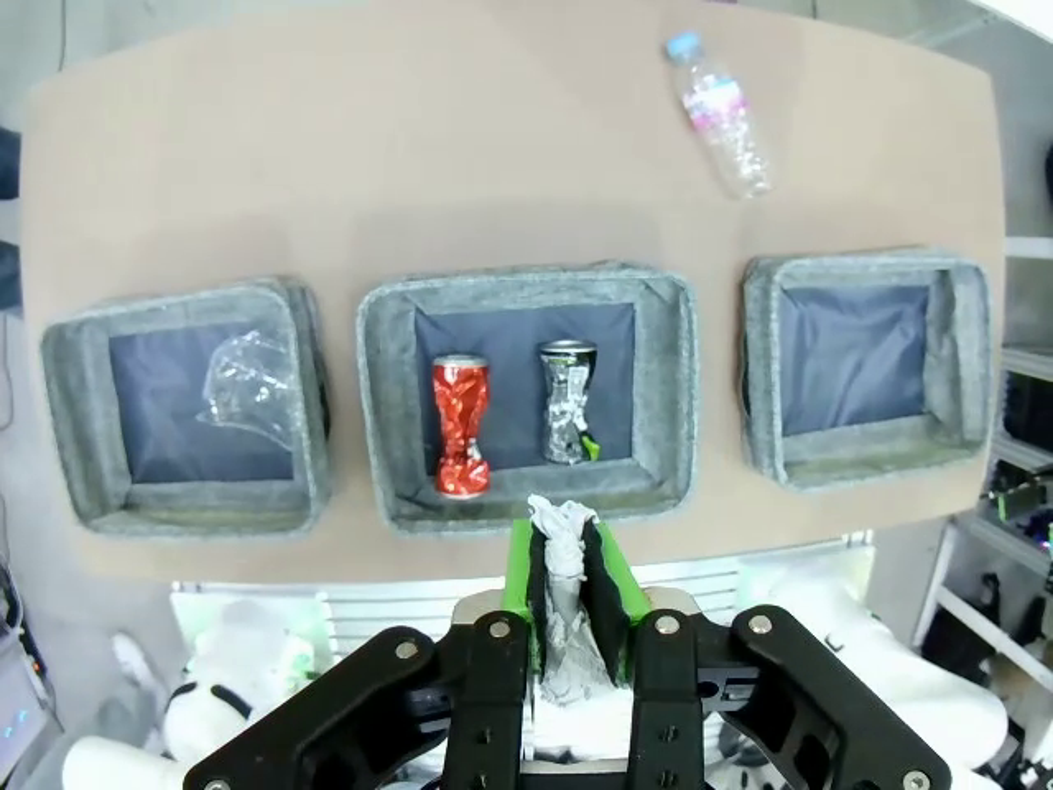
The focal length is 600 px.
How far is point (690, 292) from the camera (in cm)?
49.0
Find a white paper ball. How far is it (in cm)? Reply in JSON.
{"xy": [565, 609], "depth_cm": 13.7}
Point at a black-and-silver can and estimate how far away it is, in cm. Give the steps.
Position in the image: (568, 404)
Edge pixels: (568, 339), (570, 463)
Size in pixels = √((570 − 568)² + (463 − 339)²) = 124 px
Physical size ≈ 11.3 cm
Distance from the camera = focal length × physical size ÷ size in pixels = 600 × 11.3 ÷ 124 = 54.7 cm
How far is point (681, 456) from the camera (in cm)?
54.3
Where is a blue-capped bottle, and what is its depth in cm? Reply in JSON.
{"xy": [723, 120], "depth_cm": 48.9}
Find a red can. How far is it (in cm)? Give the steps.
Position in the image: (459, 425)
Edge pixels: (461, 356), (461, 497)
Size in pixels = 497 − 356 = 141 px
Physical size ≈ 12.7 cm
Distance from the camera = focal length × physical size ÷ size in pixels = 600 × 12.7 ÷ 141 = 54.0 cm
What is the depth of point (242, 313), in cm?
52.1
